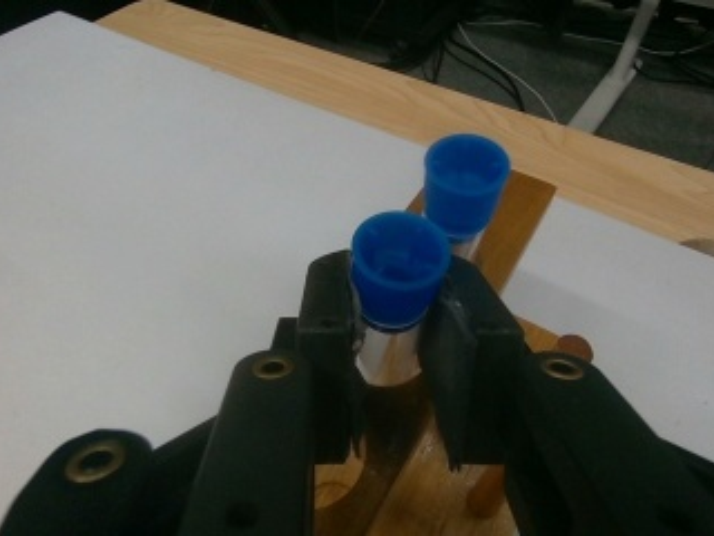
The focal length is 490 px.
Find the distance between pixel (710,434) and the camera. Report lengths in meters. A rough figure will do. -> 0.19 meters
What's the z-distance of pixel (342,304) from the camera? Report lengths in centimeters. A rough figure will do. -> 8 centimeters
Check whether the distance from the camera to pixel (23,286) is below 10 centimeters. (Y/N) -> N
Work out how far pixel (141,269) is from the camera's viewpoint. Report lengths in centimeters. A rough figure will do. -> 24 centimeters
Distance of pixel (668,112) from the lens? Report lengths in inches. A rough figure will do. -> 54 inches
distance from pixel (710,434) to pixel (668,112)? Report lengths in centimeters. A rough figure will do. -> 149 centimeters
